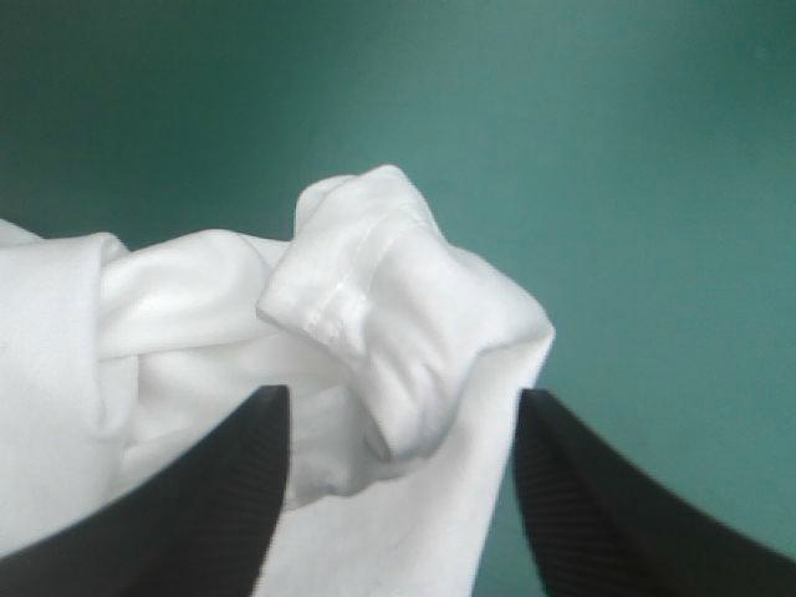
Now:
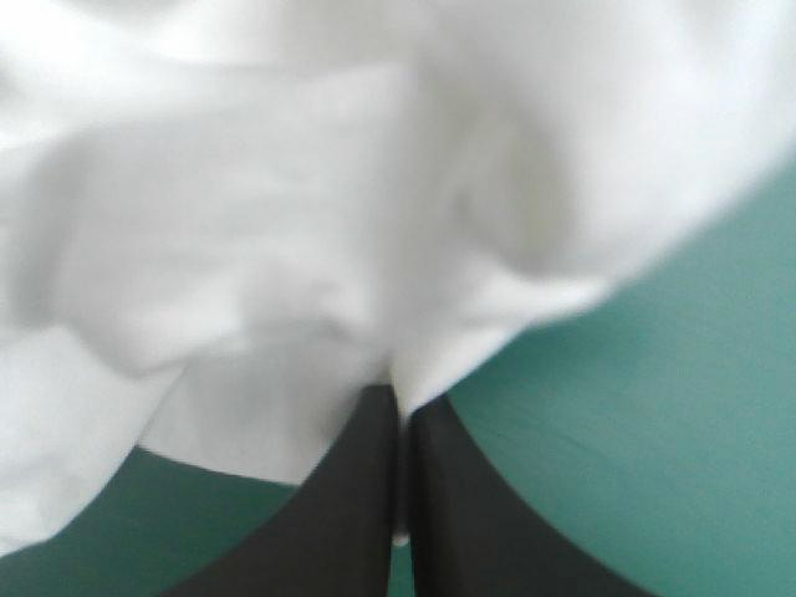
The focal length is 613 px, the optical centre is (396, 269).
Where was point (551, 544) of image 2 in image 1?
on the gripper
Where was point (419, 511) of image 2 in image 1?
on the gripper
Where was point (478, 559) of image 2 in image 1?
on the gripper
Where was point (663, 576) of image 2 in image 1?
out of view
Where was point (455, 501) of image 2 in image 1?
on the gripper
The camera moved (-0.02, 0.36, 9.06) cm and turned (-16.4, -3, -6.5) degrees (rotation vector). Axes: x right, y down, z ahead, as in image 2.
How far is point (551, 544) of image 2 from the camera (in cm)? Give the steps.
Match in image 1: it moves with the camera, so can't triangulate
Depth ≈ 7.0 cm
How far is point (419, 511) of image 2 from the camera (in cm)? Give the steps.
Match in image 1: it moves with the camera, so can't triangulate
Depth ≈ 9.3 cm
